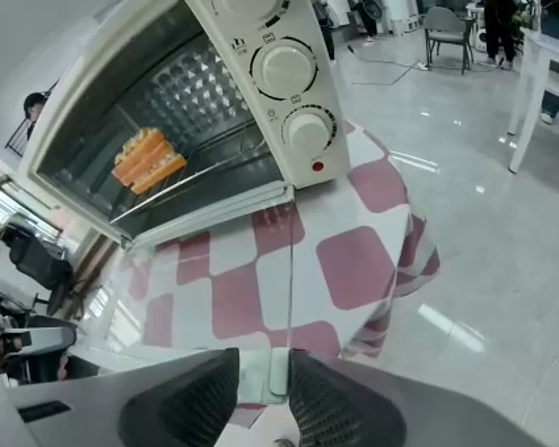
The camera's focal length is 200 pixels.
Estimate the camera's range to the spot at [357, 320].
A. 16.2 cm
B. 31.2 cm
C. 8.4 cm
A. 16.2 cm
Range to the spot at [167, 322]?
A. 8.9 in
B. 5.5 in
A. 8.9 in
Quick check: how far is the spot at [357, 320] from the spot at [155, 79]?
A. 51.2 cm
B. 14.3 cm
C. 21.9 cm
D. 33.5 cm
A. 51.2 cm
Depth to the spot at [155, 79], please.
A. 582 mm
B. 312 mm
B. 312 mm
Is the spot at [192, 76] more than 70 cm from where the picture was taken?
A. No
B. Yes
A. No
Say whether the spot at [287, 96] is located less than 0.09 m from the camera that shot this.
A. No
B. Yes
A. No
